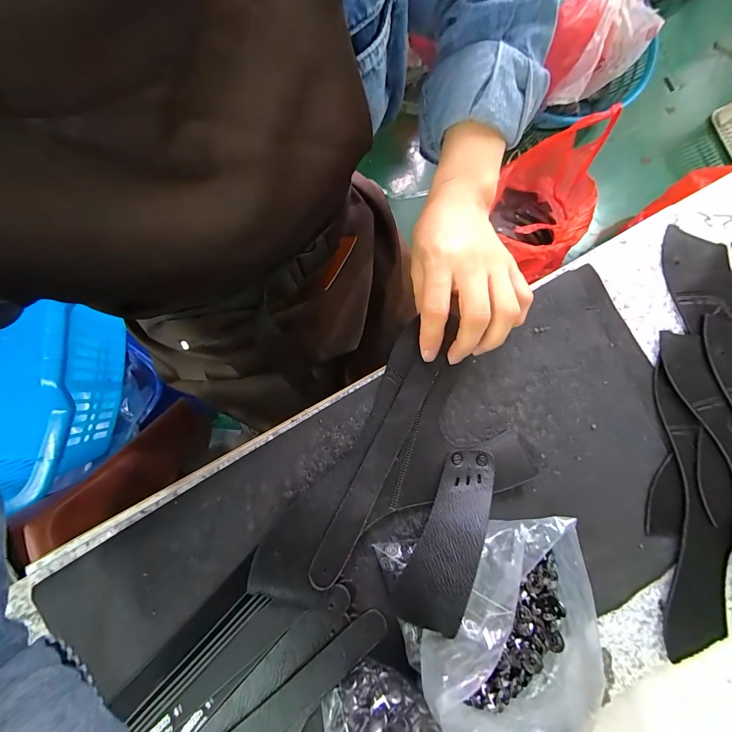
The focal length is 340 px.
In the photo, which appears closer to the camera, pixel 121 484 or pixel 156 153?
pixel 156 153

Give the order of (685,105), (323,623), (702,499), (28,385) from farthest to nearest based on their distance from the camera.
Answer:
(685,105) → (28,385) → (702,499) → (323,623)

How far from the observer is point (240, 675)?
0.735 feet

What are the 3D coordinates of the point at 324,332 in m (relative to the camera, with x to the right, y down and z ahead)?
(-0.043, -0.035, 0.353)

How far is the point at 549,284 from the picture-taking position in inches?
10.42

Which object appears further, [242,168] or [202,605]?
[202,605]

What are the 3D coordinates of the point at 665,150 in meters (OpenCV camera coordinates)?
(1.102, -0.793, 1.259)

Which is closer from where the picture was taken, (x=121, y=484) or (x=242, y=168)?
(x=242, y=168)

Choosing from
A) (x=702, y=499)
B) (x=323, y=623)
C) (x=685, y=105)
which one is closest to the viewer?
(x=323, y=623)

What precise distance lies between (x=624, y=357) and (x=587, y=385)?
0.121ft

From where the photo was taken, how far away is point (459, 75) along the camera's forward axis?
246mm

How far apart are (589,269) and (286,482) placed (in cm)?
28.3

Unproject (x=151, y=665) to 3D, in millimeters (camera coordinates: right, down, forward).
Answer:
(-145, 202, 230)

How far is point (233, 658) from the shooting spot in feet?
0.745

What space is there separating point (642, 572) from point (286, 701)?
0.891 feet

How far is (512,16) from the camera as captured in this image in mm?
232

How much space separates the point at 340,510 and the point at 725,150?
5.911ft

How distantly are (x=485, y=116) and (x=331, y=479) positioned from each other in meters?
0.282

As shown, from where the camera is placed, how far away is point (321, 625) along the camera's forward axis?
0.224m

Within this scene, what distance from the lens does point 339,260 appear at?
333 millimetres

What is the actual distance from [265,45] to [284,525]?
0.265 meters

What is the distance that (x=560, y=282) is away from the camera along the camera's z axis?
26.6 cm

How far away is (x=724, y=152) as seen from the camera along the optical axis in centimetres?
118.9
